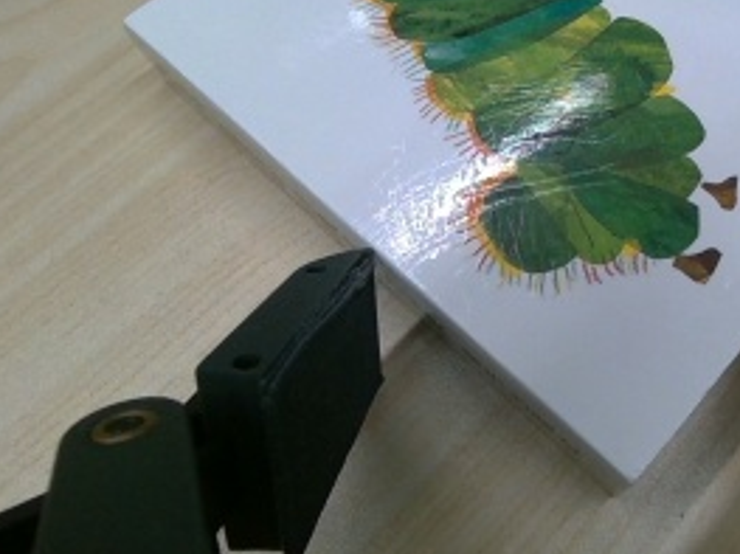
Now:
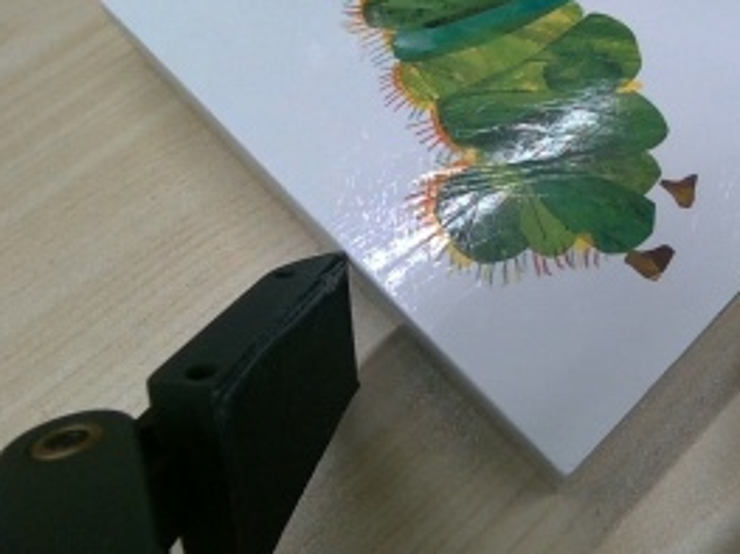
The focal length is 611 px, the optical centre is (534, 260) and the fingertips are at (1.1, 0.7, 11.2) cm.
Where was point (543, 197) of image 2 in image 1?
[587, 205]
